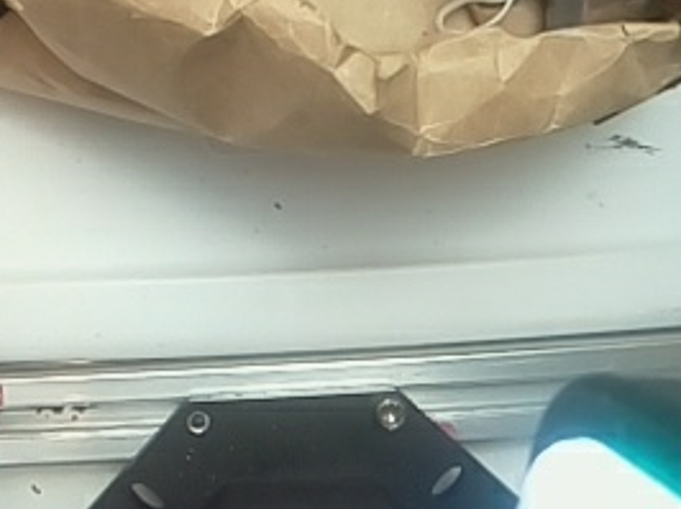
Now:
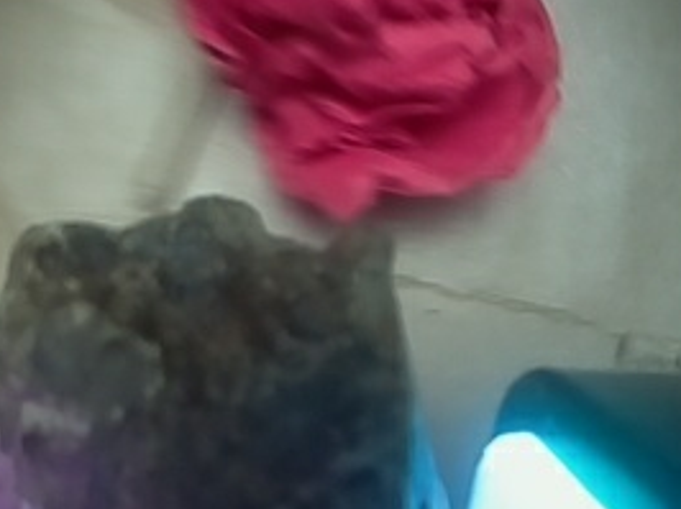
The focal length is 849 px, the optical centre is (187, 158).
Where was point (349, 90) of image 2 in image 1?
out of view
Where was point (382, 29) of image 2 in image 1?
out of view
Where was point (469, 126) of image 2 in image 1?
out of view
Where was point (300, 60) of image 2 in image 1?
out of view
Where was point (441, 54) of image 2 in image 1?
out of view
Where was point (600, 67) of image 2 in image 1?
out of view
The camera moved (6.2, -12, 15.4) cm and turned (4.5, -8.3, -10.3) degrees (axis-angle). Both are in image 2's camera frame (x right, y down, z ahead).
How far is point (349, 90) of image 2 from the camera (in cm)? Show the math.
Same point in image 1: out of view, so can't triangulate
Depth: about 12.4 cm
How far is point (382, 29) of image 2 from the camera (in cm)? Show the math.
Same point in image 1: out of view, so can't triangulate
Depth: about 11.7 cm
